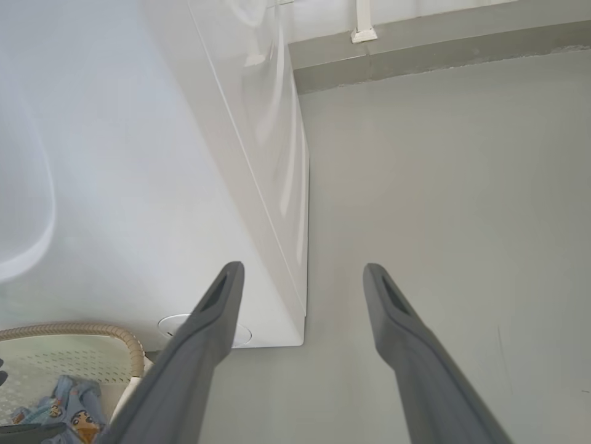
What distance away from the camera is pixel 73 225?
0.200 m

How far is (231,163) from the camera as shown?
0.186 m

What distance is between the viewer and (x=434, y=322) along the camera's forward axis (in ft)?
1.194

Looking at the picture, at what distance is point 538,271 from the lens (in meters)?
0.378

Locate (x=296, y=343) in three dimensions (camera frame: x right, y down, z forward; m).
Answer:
(0.001, 0.140, 0.345)

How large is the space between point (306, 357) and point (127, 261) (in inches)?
9.44

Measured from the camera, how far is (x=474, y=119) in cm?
62.0

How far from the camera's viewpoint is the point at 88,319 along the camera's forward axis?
313 mm

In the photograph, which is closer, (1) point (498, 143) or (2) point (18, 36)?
(2) point (18, 36)

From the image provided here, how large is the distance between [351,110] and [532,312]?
558 mm

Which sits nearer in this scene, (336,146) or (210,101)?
(210,101)

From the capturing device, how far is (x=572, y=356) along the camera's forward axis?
30.8cm

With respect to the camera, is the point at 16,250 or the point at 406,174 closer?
the point at 16,250

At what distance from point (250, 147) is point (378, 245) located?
0.294 metres

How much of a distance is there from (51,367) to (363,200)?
0.503 m

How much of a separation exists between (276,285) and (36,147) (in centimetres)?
18.7

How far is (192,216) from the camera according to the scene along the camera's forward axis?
0.188 metres

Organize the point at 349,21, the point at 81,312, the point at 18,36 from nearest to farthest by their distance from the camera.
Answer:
the point at 18,36 < the point at 81,312 < the point at 349,21

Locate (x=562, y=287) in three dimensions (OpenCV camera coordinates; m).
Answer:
(0.324, 0.080, 0.358)

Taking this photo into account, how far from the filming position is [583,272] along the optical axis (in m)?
0.364

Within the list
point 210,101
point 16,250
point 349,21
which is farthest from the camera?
point 349,21

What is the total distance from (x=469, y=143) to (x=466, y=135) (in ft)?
0.085

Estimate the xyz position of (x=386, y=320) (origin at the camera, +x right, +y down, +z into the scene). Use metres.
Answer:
(0.023, 0.025, 0.077)
